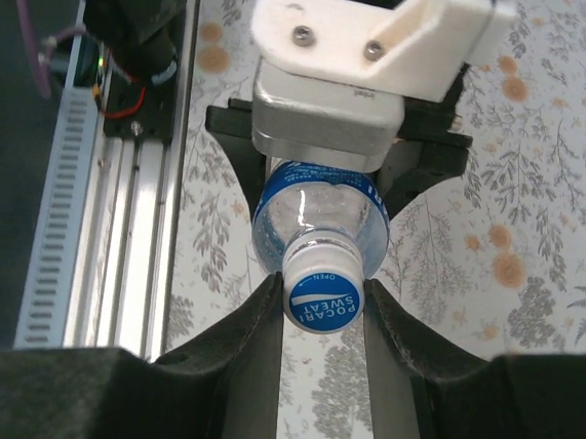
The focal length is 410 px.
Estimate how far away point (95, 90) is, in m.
0.44
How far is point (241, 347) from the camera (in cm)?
7.5
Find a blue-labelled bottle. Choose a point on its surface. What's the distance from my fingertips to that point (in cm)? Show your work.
Where the fingertips would meet: pixel (325, 286), depth: about 14.9 cm
Blue-labelled bottle: pixel (320, 221), depth: about 16.9 cm
Ahead = object depth - fingertip depth = 16.9 - 14.9 = 2.0 cm
Right of the fingertips: about -0.2 cm
Down from the fingertips: about -2.5 cm
Straight-line distance = sqrt(ahead^2 + right^2 + down^2) = sqrt(2.0^2 + (-0.2)^2 + (-2.5)^2) = 3.2 cm
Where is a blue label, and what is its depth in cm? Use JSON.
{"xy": [324, 302], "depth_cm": 11.6}
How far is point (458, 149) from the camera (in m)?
0.17
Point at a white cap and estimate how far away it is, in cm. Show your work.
Position in the image: (322, 262)
Edge pixels: (284, 282), (363, 282)
Apparent size = 363 - 284 = 79 px
True size: about 2.7 cm
Distance from the camera = focal length * true size / apparent size = 410 * 2.7 / 79 = 14.0 cm
